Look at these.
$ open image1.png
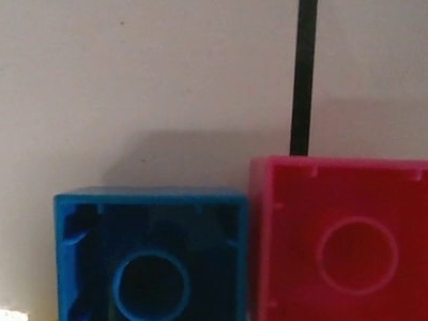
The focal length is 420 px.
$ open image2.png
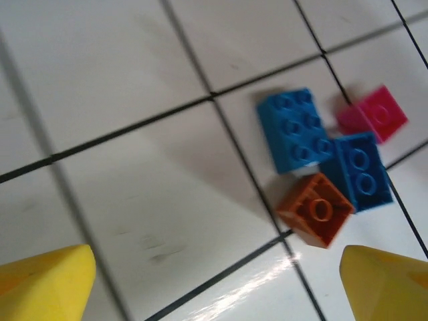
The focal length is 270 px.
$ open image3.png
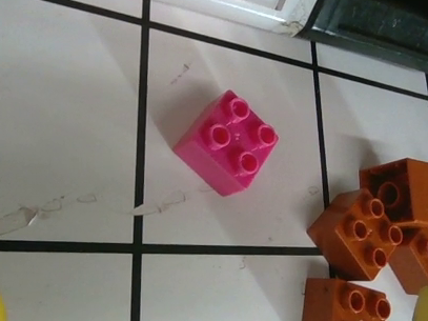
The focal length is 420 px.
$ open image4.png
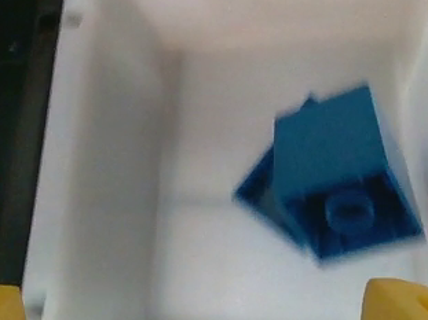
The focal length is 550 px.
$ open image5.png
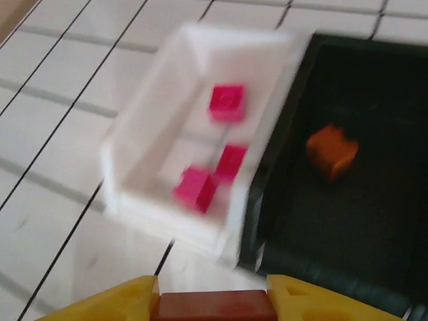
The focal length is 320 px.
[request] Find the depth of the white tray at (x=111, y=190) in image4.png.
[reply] About 0.183 m.
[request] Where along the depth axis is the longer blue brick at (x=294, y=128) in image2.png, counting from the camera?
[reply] About 0.160 m.
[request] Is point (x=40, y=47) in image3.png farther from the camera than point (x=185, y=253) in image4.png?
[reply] No.
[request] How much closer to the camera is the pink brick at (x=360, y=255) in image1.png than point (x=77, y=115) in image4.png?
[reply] 0.087 m.
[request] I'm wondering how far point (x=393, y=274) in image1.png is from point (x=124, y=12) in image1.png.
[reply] About 0.072 m.
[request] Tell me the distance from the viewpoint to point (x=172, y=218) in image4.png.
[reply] About 0.224 m.
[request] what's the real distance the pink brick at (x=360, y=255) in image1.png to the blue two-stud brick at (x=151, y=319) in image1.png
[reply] About 0.040 m.
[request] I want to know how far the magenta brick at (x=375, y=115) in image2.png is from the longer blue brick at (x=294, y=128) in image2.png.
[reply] About 0.067 m.
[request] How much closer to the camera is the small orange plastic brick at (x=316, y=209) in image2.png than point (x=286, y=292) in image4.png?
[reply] 0.049 m.
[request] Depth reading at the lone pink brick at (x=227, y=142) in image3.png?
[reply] About 0.165 m.
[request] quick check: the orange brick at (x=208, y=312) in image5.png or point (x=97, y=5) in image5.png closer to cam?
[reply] The orange brick at (x=208, y=312) in image5.png.
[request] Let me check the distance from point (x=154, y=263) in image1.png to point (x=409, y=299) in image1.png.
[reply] About 0.048 m.
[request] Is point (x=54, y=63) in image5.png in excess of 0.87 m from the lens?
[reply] No.
